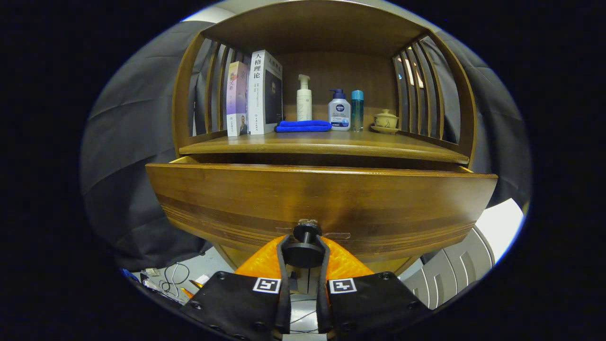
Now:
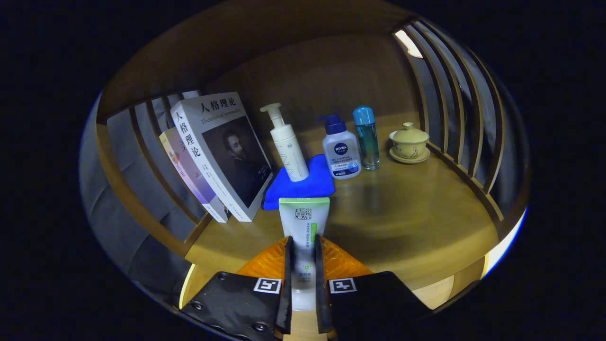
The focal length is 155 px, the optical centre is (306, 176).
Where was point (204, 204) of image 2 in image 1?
[231, 115]
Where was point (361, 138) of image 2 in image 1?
[354, 108]
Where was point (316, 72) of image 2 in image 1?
[336, 71]
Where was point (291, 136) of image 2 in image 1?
[309, 95]
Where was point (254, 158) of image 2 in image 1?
[277, 104]
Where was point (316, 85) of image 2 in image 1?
[332, 78]
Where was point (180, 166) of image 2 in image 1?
[234, 82]
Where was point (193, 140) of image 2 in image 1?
[260, 69]
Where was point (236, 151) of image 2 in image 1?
[272, 91]
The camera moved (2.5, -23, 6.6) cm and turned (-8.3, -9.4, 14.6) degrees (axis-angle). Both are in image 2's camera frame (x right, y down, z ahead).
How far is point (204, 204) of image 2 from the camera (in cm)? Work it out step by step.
Same point in image 1: (231, 115)
Lens distortion: too large to triangulate
Estimated depth ≈ 25.2 cm
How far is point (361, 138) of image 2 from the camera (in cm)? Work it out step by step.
Same point in image 1: (354, 108)
Lens distortion: too large to triangulate
Estimated depth ≈ 25.9 cm
